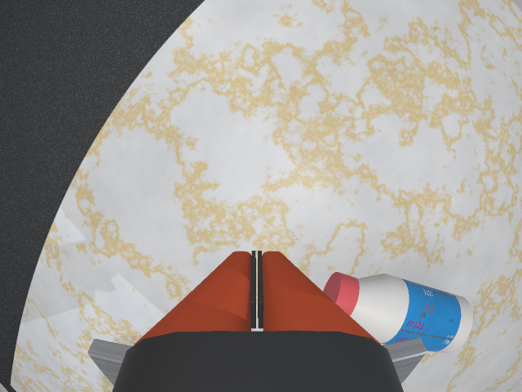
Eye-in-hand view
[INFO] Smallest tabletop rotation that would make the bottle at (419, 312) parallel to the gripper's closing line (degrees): 20°
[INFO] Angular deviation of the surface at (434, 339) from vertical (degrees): 82°
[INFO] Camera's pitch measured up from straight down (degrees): 9°
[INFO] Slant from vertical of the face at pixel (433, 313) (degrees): 54°
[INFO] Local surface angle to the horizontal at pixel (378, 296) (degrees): 51°
